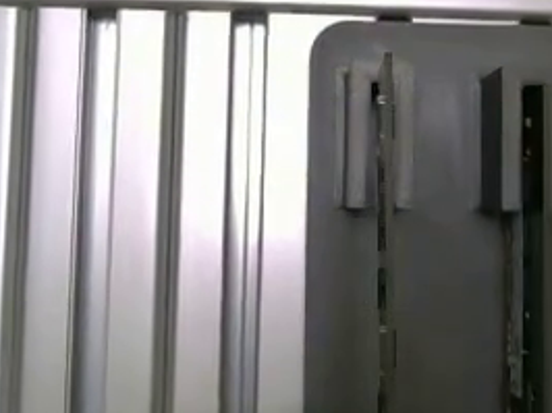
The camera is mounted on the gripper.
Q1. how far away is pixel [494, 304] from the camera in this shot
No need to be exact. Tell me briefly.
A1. Roughly 21 cm.

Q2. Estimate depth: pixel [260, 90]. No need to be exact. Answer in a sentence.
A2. Its depth is about 22 cm.

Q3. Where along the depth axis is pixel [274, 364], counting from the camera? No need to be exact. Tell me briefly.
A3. Estimated at 22 cm.

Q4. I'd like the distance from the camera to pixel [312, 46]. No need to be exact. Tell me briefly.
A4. Looks like 21 cm.

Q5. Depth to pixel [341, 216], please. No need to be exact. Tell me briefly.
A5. Roughly 21 cm from the viewpoint.

